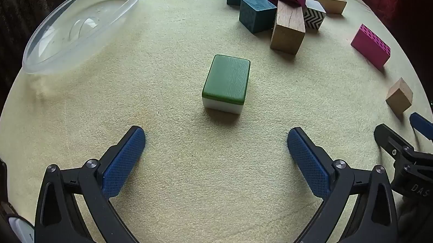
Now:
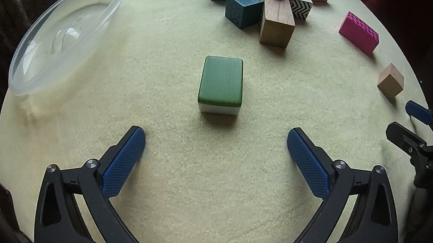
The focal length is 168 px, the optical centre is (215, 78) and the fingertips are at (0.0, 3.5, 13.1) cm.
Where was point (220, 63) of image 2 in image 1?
[228, 62]
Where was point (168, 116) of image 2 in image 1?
[172, 109]
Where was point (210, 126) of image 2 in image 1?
[211, 122]
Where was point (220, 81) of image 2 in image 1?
[226, 78]
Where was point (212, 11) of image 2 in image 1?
[227, 14]
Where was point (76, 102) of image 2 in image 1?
[86, 88]
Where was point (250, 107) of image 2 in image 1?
[254, 108]
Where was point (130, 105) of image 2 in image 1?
[137, 95]
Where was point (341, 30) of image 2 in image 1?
[353, 42]
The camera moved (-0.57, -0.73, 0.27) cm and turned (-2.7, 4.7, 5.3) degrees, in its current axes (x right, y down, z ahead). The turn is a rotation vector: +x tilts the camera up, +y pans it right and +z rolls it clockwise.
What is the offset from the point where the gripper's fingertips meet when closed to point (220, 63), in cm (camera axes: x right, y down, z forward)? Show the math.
In image 1: (228, 62)
Lens distortion: small
Corrected for the turn = (228, 62) rotated by (2.7, -4.7, -5.3) degrees = (212, 54)
Disparity in y = 54 - 63 = -9 px, too small to triangulate
Estimated depth ≈ 11.9 cm
Right of the camera = (x - centre x) * depth / focal length = (220 - 215) * 11.9 / 168 = 0.4 cm
Down from the camera = (y - centre y) * depth / focal length = (63 - 78) * 11.9 / 168 = -1.1 cm
Offset = (right, down, depth) - fingertips = (0.4, -1.1, 11.9) - (0.0, 3.5, 13.1) = (0.4, -4.6, -1.2) cm
Between the fingers? no
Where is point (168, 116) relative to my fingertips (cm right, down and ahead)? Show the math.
In image 1: (172, 109)
Lens distortion: too large to triangulate
Estimated depth ≈ 11.6 cm
Right of the camera ≈ -3.5 cm
Down from the camera ≈ 2.8 cm
Offset = (right, down, depth) - fingertips = (-3.5, 2.8, 11.6) - (0.0, 3.5, 13.1) = (-3.5, -0.7, -1.5) cm
Between the fingers? maybe
